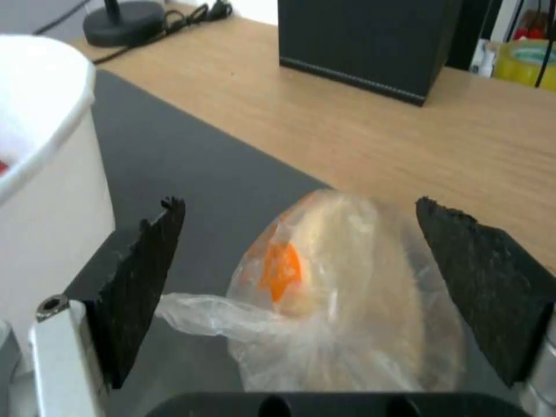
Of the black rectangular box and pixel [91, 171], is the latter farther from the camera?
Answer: No
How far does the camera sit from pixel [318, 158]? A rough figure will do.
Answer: 26 cm.
